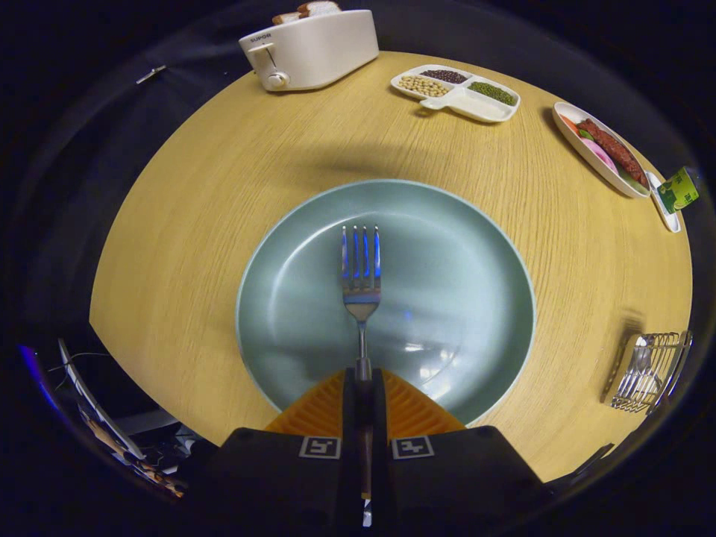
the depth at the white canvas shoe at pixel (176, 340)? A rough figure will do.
I don't see the white canvas shoe anywhere in the frame.
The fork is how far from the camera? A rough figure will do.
6in.
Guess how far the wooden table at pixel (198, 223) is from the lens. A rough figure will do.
9in.
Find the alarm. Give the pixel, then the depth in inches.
This photo doesn't show any alarm.
